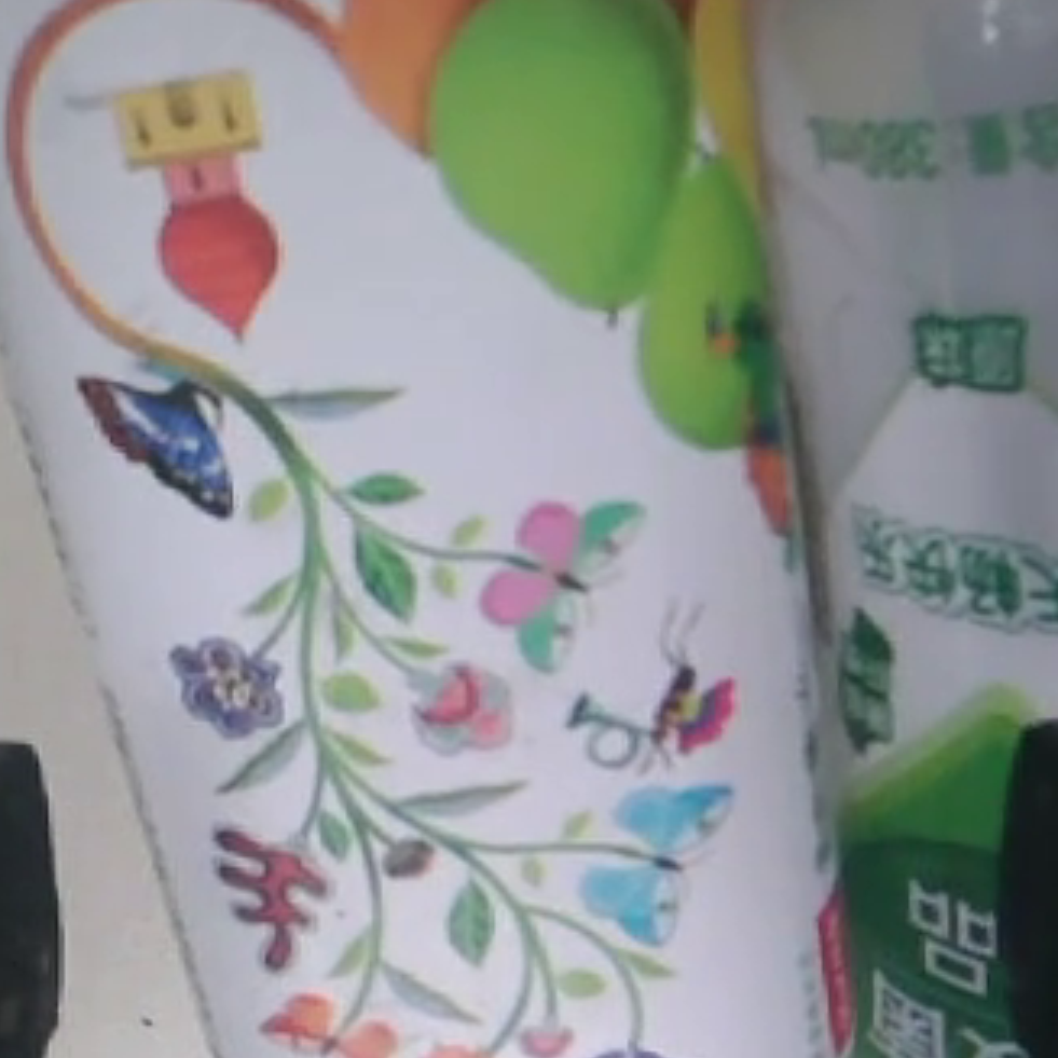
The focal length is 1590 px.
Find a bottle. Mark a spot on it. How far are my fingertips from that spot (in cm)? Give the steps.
Where the fingertips would meet: pixel (530, 853), depth ≈ 12.0 cm
Bottle: pixel (315, 8), depth ≈ 10.1 cm
Ahead = object depth − fingertip depth = 10.1 − 12.0 = -1.9 cm
Right of the fingertips ≈ -1.4 cm
Down from the fingertips ≈ -5.9 cm
Straight-line distance = √(ahead² + right² + down²) = √((-1.9)² + (-1.4)² + (-5.9)²) = 6.4 cm
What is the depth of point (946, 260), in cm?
12.0
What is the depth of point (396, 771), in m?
0.121
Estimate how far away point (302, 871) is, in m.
0.124
